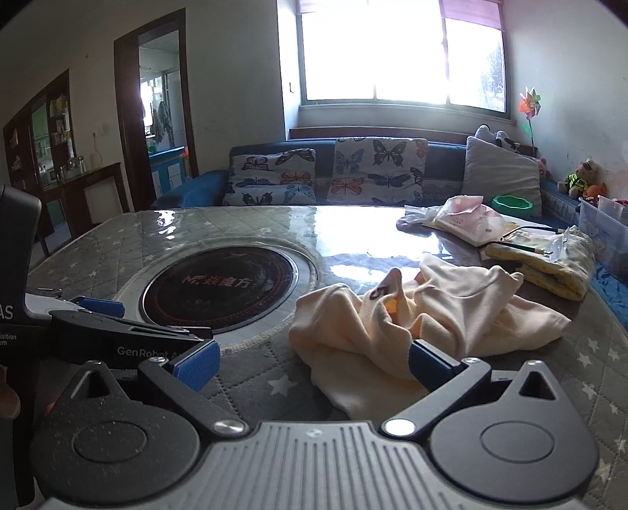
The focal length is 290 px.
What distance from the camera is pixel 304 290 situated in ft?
1.24

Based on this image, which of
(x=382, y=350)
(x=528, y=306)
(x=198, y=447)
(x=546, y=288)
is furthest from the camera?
(x=546, y=288)

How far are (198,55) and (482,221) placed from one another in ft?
7.82

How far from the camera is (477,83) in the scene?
207.8 centimetres

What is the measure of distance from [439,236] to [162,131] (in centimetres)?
425.4

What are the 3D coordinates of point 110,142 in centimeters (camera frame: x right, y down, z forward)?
(-199.7, -126.7, 215.0)

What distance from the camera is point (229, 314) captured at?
344 mm

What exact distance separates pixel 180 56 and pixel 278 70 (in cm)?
88.1

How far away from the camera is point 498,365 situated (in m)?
0.23

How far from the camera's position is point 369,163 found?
5.773 ft

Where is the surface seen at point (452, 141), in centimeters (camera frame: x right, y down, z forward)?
(111.0, -103.3, 197.3)

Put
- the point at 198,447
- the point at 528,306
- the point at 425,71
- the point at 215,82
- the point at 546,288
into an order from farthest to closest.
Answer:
the point at 425,71 → the point at 215,82 → the point at 546,288 → the point at 528,306 → the point at 198,447

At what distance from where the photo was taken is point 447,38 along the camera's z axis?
191.6cm

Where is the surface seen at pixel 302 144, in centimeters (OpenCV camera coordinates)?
(-7.4, -88.3, 189.6)

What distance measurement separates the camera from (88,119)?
202.3 centimetres

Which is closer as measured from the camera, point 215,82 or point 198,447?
point 198,447

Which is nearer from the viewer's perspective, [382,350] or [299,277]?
[382,350]

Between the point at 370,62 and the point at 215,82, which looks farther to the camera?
the point at 370,62

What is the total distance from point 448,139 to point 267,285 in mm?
2225

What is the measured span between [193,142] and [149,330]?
7.918 feet

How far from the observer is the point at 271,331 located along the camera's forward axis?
1.005 ft

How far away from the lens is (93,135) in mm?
2109

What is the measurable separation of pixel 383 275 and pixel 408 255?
0.257 feet
